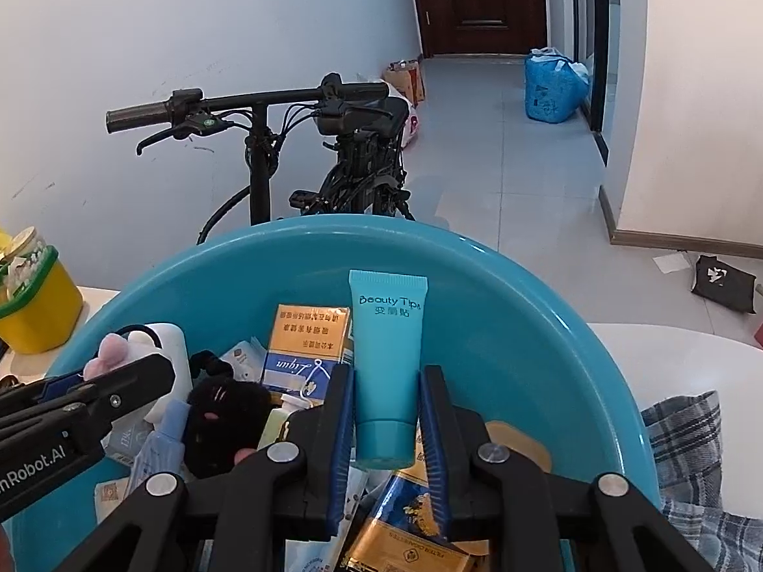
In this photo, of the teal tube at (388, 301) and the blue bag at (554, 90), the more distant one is the blue bag.
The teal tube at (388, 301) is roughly 1.9 centimeters across.
